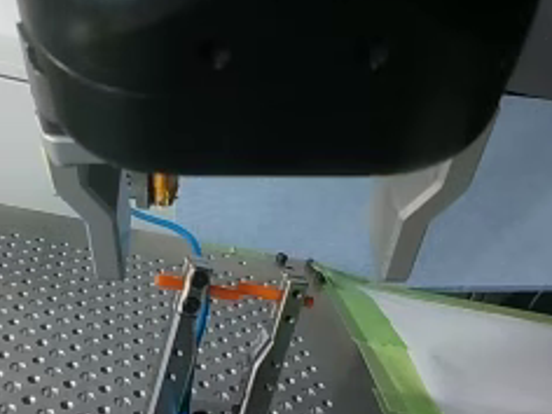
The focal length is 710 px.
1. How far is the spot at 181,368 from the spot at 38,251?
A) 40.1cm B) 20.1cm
A)
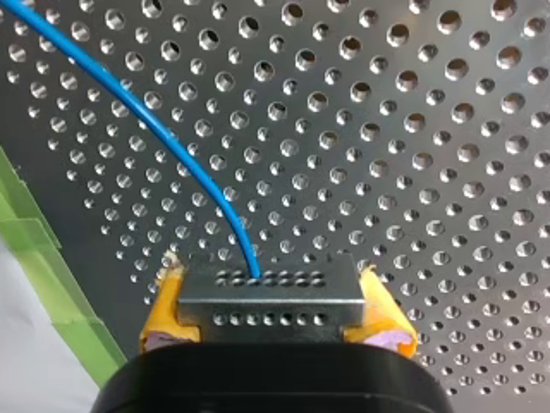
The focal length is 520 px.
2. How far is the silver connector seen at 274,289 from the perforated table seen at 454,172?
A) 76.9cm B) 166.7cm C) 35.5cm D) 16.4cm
D)
